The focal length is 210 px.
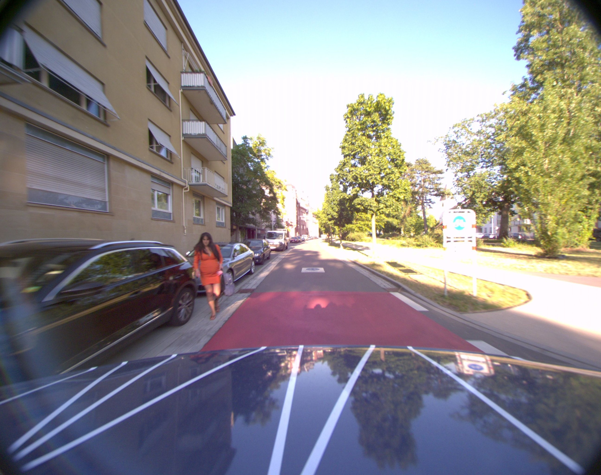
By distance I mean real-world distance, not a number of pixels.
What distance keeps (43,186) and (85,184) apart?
1249 mm

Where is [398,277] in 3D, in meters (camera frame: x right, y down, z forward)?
(3.71, 1.43, 8.06)

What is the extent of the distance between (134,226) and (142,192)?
1644 millimetres

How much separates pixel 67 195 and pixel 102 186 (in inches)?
50.0

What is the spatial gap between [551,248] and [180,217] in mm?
19036

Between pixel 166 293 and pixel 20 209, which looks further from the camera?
pixel 20 209

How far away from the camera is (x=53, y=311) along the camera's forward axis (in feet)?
6.17

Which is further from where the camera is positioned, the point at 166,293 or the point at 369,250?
the point at 369,250

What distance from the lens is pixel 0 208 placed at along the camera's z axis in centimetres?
490

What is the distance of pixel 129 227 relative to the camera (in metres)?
8.63

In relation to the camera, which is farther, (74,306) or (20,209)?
(20,209)

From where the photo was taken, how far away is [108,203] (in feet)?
25.2

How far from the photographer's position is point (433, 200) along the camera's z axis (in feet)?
189

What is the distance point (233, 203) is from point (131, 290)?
2192 centimetres

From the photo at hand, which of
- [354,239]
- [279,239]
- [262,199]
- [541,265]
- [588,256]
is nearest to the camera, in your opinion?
[541,265]

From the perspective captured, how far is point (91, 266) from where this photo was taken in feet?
7.78

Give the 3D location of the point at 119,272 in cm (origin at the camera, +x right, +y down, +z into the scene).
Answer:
(-231, 41, 267)

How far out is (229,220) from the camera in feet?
69.5

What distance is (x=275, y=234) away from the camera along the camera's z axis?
79.2 ft

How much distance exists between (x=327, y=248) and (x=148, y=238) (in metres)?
19.4

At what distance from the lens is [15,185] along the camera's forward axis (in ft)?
16.9

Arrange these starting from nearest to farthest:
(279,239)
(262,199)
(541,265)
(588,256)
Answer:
(541,265)
(588,256)
(279,239)
(262,199)

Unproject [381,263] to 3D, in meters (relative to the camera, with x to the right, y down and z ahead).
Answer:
(4.28, 1.27, 11.30)
